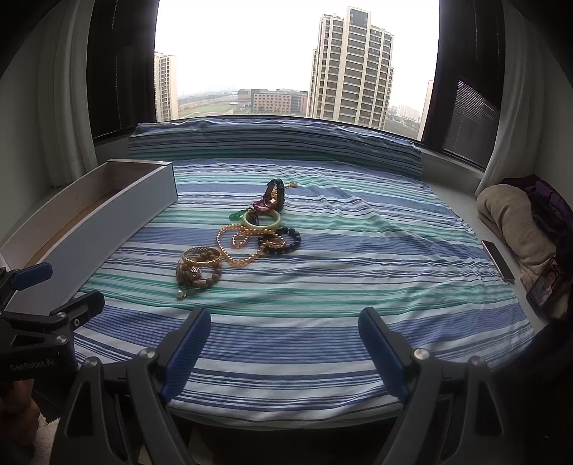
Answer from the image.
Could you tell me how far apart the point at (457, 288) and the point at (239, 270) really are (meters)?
Around 0.422 meters.
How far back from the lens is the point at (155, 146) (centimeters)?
It's 70.0 centimeters away.
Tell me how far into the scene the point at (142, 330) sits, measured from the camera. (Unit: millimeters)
The depth is 246 millimeters.
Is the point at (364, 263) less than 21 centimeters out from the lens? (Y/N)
N
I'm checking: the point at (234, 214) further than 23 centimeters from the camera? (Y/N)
Y
